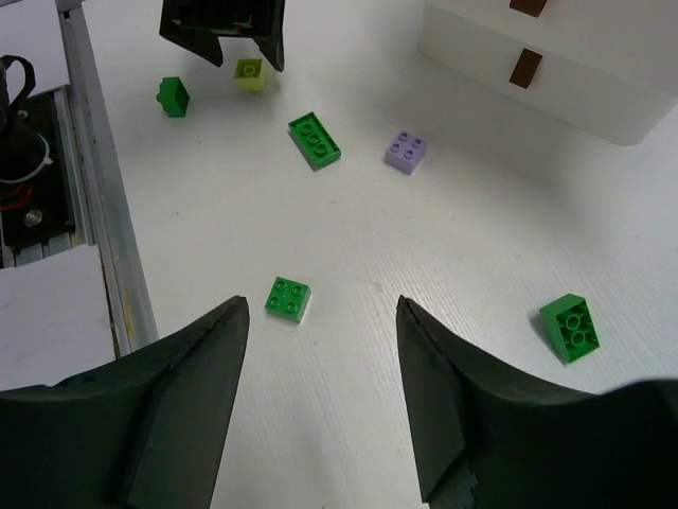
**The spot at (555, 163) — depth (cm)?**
42.6

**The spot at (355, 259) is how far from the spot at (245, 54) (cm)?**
31.3

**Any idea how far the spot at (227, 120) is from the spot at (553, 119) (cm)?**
36.4

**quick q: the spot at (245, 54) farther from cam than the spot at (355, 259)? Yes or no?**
yes

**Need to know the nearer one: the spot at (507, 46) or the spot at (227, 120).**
spot at (507, 46)

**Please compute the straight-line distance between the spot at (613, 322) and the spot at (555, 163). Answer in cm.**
16.9

